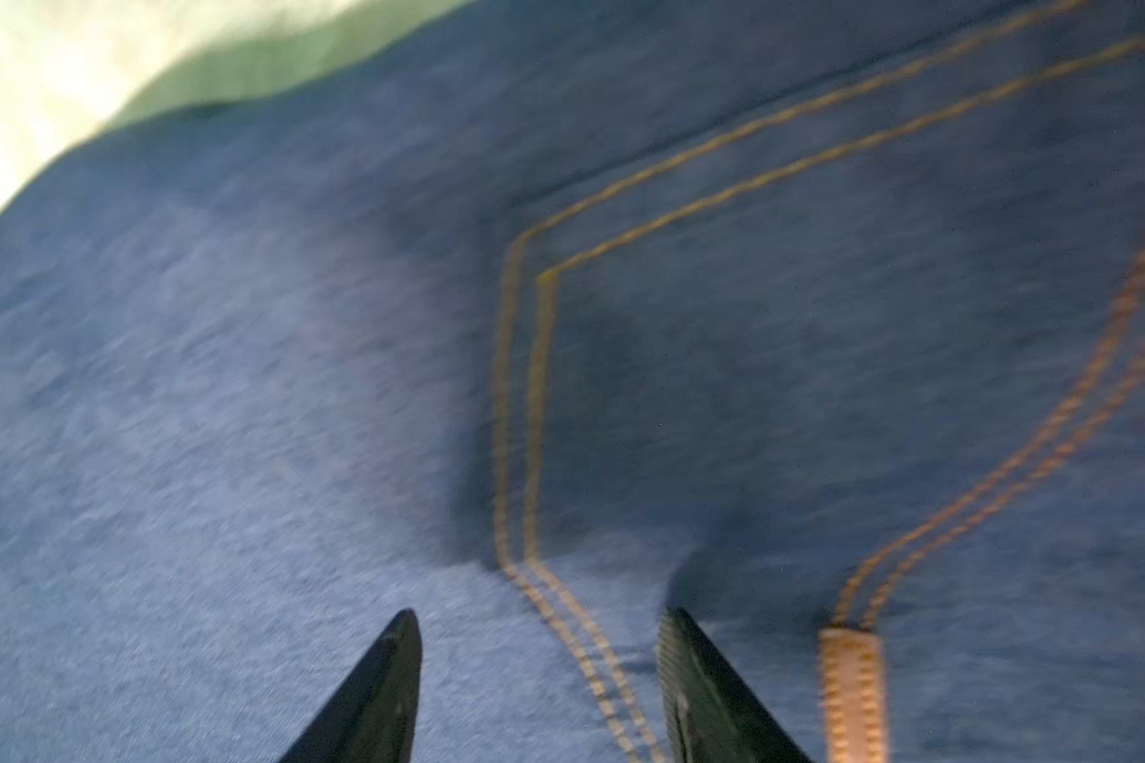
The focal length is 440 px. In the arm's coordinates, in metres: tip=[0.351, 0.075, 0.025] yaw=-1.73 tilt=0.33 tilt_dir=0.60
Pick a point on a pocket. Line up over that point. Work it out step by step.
Pocket: pixel (843, 371)
Spot straight below the gripper: (544, 594)
Error right in the image: about 0.053 m
Error up in the image: about 0.056 m
Image right, in the arm's axes = (cos(yaw), sin(yaw)) = (cos(-1.73), sin(-1.73)) = (-0.159, -0.987)
Image up, in the arm's axes = (-sin(yaw), cos(yaw)) = (0.987, -0.159)
Move = error right * image right + error up * image up = 0.053 * (-0.159, -0.987) + 0.056 * (0.987, -0.159) = (0.047, -0.061) m
Goal = tip + move = (0.351, 0.075) + (0.047, -0.061) = (0.398, 0.014) m
Length of the move = sqrt(0.047^2 + (-0.061)^2) = 0.077 m
Lined up already (within 0.02 m)? 0.077 >= 0.02, so no
